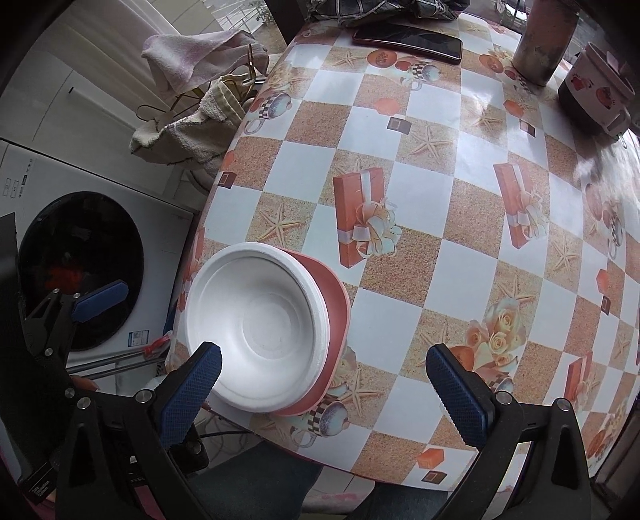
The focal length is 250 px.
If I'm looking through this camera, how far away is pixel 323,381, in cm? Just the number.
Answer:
17.7
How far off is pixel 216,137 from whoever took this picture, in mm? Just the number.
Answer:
377
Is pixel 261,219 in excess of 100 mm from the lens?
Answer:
Yep
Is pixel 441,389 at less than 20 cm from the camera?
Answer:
Yep
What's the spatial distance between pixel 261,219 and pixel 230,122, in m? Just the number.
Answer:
0.254
